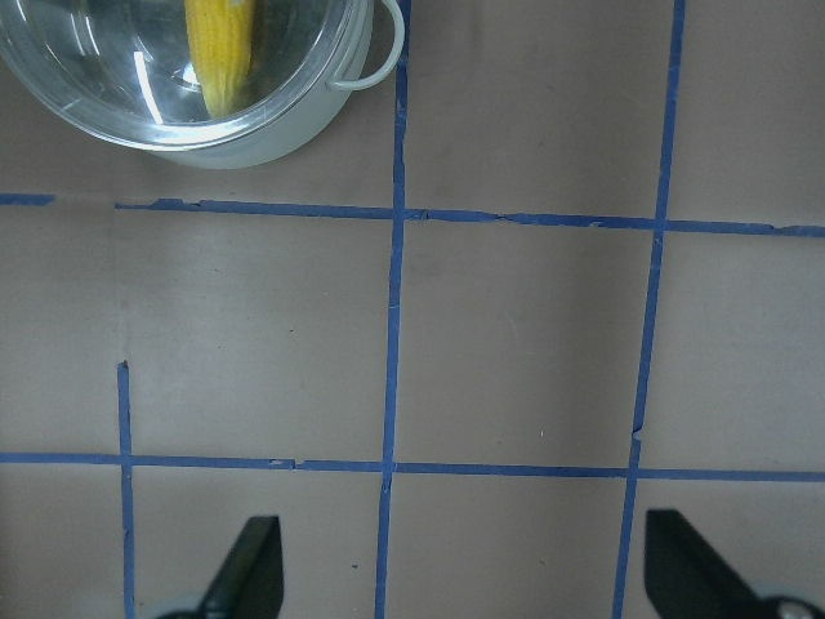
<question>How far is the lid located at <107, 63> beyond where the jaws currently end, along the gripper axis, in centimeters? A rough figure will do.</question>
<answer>31 centimeters</answer>
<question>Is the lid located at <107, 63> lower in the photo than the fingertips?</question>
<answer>no</answer>
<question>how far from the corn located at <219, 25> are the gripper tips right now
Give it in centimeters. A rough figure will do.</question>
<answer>39 centimeters</answer>
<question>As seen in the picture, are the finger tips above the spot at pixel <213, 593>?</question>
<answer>yes</answer>
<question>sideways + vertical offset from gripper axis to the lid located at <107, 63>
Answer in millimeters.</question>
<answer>left by 240 millimeters; up by 207 millimeters</answer>
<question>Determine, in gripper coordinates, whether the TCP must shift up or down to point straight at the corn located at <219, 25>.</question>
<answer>up</answer>
